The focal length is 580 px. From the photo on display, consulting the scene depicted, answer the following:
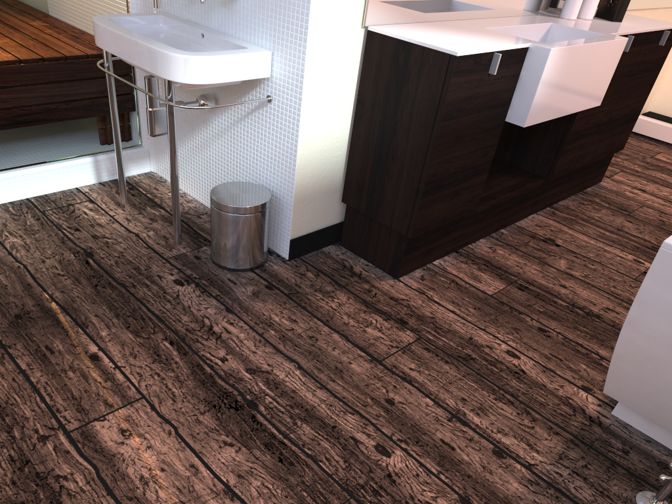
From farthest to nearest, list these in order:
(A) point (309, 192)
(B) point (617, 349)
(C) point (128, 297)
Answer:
(A) point (309, 192)
(C) point (128, 297)
(B) point (617, 349)

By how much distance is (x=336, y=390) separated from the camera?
5.64ft

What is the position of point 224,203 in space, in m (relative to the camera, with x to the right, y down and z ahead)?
(-0.39, -0.25, 2.01)

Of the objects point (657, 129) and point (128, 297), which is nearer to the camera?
point (128, 297)

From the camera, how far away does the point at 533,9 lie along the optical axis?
2543mm

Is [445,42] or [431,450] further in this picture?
[445,42]

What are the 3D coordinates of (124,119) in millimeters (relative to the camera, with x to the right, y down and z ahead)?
(-956, -702, 2626)

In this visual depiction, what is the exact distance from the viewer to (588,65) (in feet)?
7.14

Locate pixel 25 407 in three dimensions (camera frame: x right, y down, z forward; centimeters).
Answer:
(-82, 35, 154)

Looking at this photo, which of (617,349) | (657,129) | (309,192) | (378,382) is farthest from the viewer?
(657,129)

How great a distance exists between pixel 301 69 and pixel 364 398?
1.04 meters

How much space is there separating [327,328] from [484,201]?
957 mm

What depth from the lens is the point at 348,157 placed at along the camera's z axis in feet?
7.16

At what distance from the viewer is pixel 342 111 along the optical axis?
2.05m

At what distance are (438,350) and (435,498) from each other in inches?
22.3

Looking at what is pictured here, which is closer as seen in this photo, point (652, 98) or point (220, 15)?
point (220, 15)

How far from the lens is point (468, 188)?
2201mm

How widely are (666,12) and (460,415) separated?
10.8ft

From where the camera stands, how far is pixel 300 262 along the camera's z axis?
227 centimetres

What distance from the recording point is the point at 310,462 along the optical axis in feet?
4.91

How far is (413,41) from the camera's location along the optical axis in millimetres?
1808

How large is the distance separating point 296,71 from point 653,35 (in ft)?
6.04

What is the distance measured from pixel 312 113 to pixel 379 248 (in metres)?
0.59
